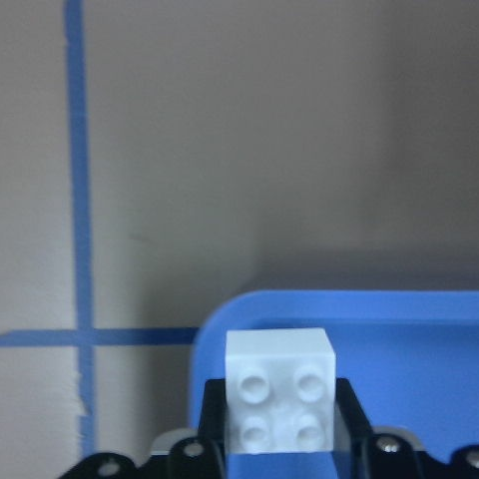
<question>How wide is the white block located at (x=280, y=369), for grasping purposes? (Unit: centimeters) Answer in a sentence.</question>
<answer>Edge to edge, the white block located at (x=280, y=369) spans 3.2 cm.</answer>
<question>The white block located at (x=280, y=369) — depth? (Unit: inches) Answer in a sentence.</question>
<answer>The camera is separated from the white block located at (x=280, y=369) by 5.5 in.</answer>
